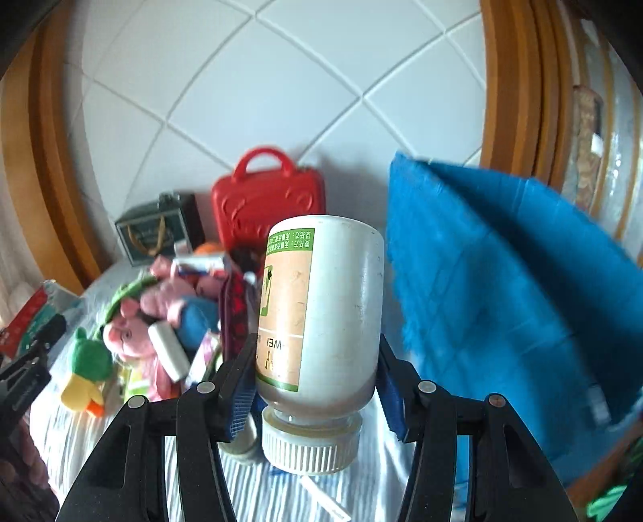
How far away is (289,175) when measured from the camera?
1.840 feet

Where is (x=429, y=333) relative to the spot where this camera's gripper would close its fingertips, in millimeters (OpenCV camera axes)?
(130, 33, 133)

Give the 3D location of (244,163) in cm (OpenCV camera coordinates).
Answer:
(-18.0, -27.6, 55.7)

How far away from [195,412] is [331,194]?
2.498 ft

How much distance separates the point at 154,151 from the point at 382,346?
2.743 ft

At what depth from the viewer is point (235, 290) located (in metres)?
0.38

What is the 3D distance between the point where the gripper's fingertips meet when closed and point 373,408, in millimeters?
293

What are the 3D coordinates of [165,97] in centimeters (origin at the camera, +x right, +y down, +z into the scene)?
(-45.0, -52.3, 49.0)

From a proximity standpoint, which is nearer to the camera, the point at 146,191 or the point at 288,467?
the point at 288,467

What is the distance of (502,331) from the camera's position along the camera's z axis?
0.443 ft

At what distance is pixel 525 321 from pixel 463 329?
78mm

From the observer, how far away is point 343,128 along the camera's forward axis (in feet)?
2.08

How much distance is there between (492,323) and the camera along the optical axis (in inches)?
5.82

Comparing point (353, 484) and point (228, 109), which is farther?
point (228, 109)

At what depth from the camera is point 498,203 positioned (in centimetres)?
48.0

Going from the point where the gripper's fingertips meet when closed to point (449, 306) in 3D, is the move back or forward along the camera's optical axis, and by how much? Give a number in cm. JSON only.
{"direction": "forward", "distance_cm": 8.9}

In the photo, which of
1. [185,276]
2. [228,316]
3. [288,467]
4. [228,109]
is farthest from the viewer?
[228,109]

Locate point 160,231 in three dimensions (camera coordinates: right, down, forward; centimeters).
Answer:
(-46.6, -12.6, 62.8)

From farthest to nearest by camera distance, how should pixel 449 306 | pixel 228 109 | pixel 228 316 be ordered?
pixel 228 109 > pixel 228 316 > pixel 449 306

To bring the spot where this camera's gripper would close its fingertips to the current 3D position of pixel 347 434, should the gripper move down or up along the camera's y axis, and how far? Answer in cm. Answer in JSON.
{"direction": "down", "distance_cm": 2.9}

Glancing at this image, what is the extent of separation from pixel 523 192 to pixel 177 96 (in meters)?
0.99

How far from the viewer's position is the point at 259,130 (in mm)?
613

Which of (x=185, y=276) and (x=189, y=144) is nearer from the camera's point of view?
(x=185, y=276)

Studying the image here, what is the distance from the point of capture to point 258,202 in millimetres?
573

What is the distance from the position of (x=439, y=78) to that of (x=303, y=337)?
86.2 centimetres

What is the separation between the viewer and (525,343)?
0.11 meters

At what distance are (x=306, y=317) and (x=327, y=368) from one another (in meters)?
0.02
